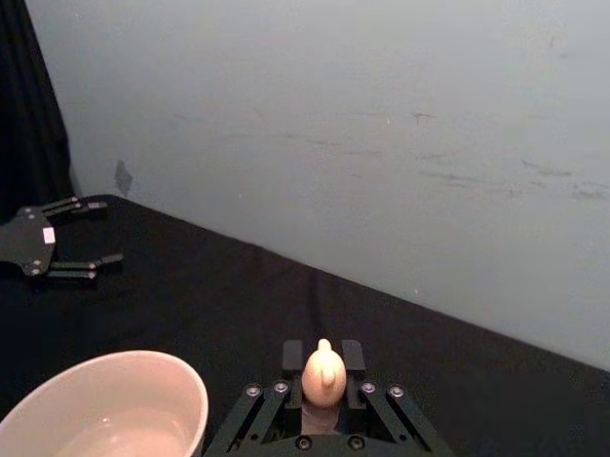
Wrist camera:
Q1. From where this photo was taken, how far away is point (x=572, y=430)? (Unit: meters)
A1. 0.321 meters

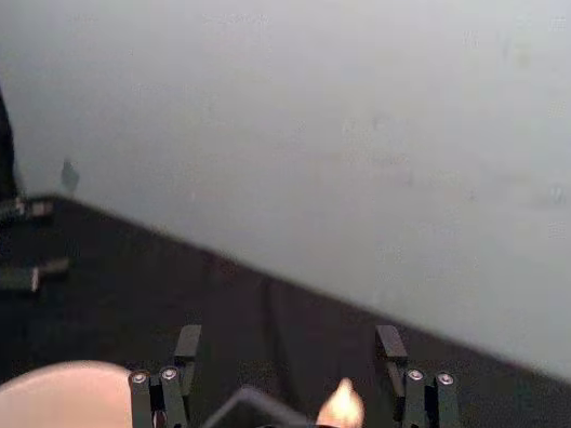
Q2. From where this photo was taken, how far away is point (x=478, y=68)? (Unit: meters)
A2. 0.360 meters

